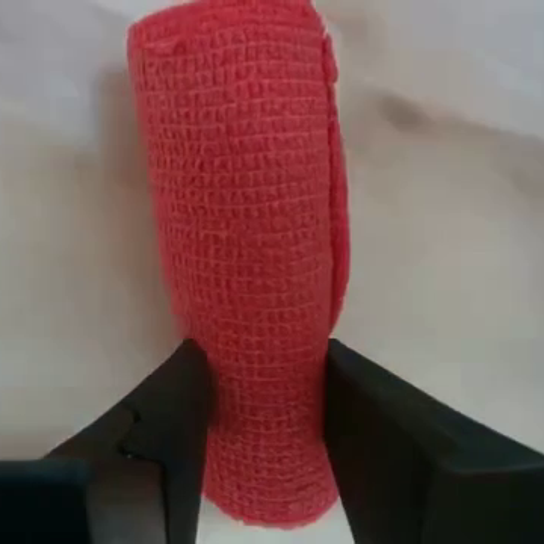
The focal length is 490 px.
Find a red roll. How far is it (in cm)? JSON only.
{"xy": [230, 58], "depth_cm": 8.5}
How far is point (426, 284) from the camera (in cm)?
16.5
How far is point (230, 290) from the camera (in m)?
0.09
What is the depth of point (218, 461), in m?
0.10
